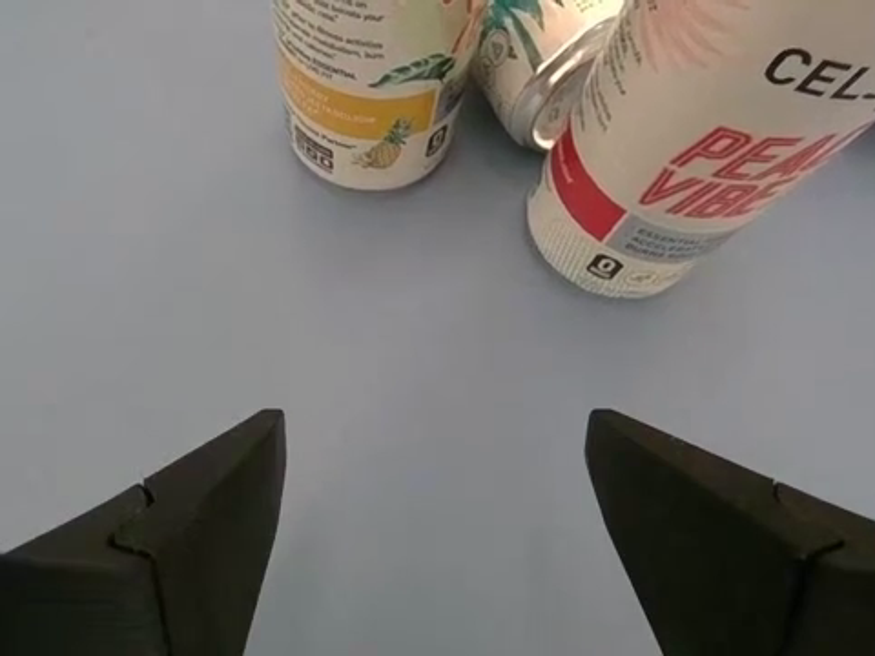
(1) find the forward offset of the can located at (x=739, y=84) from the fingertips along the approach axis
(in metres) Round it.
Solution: 0.02
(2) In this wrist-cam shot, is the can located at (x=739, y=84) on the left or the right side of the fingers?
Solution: right
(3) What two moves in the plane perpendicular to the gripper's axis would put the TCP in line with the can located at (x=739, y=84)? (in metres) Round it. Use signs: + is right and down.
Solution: 0.06, -0.06
